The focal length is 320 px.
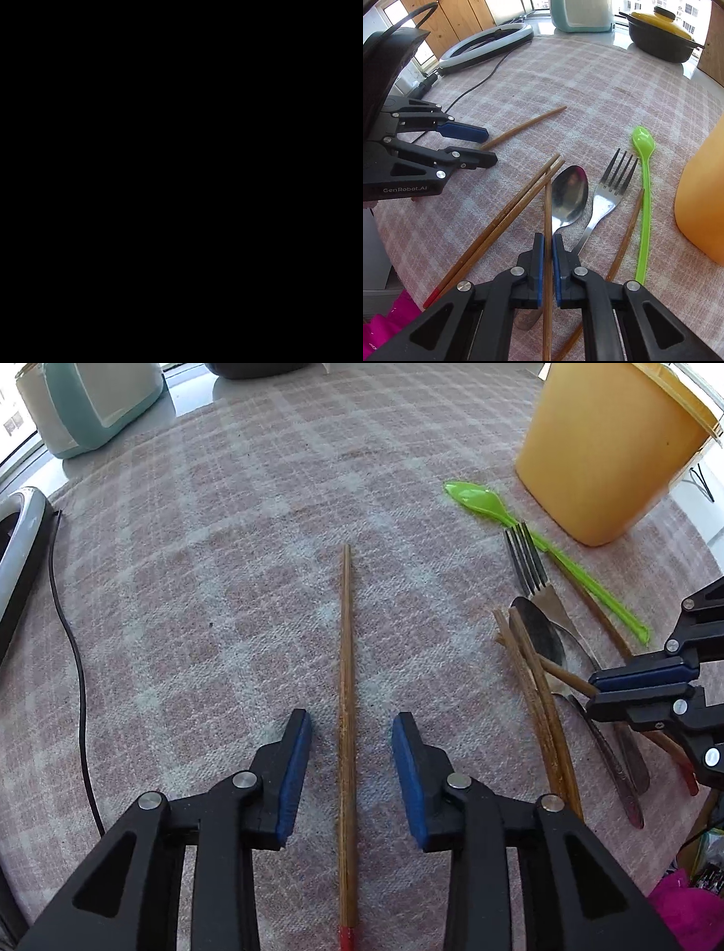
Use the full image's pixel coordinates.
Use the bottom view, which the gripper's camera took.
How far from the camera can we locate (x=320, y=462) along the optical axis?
17.8 cm

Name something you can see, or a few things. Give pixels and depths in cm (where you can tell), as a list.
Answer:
- lone wooden chopstick [346,676]: 13.3 cm
- teal appliance [89,386]

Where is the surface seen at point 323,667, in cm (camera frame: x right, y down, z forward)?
(-1.6, 0.5, 13.5)

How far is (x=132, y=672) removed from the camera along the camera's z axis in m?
0.126

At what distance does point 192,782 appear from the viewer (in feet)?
0.376

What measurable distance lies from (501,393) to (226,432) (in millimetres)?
313

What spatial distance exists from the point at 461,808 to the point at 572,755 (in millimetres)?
99

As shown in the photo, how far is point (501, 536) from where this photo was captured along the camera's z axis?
6.60 inches

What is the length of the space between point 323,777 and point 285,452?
200 millimetres

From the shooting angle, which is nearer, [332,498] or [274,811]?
[274,811]

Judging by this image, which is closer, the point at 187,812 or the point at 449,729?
the point at 187,812

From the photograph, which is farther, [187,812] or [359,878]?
[359,878]

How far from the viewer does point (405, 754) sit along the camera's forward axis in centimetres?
9.8

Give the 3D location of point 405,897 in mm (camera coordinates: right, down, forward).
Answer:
(19, 102, 105)

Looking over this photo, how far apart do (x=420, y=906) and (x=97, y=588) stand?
239mm

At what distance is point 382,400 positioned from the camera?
0.215 m

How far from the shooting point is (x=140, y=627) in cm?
13.4

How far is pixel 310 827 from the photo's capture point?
11.4cm
